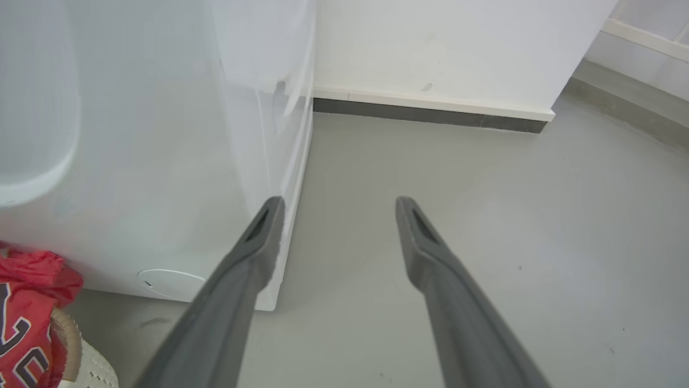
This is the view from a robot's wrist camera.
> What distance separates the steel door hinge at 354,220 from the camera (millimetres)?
not in view
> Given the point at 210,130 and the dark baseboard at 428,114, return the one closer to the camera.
the point at 210,130
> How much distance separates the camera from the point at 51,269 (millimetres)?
296 millimetres
